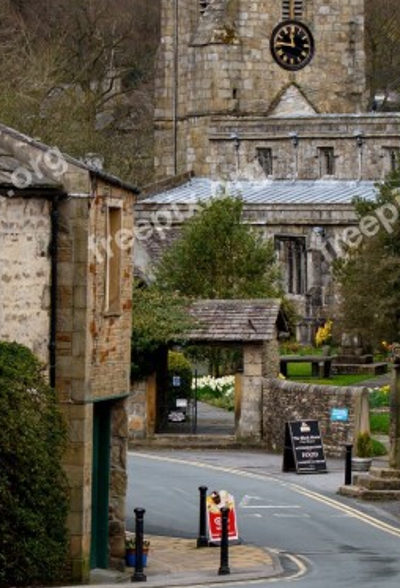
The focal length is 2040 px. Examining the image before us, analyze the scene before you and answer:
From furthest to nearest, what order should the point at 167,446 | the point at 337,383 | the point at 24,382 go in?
1. the point at 337,383
2. the point at 167,446
3. the point at 24,382

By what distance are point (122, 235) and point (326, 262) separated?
5175 centimetres

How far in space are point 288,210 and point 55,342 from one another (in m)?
54.5

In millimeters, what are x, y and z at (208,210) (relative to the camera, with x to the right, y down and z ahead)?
(272, -2617, 64089)

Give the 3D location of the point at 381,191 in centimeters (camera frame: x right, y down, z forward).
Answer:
(545, -307, 6120)

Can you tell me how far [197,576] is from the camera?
26302 millimetres

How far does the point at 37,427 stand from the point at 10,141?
149 inches

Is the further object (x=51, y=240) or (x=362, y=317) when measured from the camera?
(x=362, y=317)

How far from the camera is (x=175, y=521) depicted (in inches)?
1318

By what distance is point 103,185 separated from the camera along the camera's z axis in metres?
26.2

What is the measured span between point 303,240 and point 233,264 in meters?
16.5

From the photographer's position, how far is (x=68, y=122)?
62828 mm

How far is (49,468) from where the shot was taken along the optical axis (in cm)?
2452

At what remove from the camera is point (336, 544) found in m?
30.9

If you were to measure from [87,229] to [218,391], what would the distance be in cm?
3494

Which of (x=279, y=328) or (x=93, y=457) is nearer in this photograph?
(x=93, y=457)

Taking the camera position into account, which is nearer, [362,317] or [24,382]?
[24,382]

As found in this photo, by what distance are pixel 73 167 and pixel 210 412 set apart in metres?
32.2

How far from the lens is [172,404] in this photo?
173ft

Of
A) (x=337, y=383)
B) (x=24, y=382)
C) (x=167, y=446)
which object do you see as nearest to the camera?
(x=24, y=382)

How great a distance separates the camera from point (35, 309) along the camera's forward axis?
25.3 meters

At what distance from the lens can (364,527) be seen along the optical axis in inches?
1313

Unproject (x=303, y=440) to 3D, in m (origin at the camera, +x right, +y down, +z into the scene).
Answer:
(2.18, 3.10, 43.26)
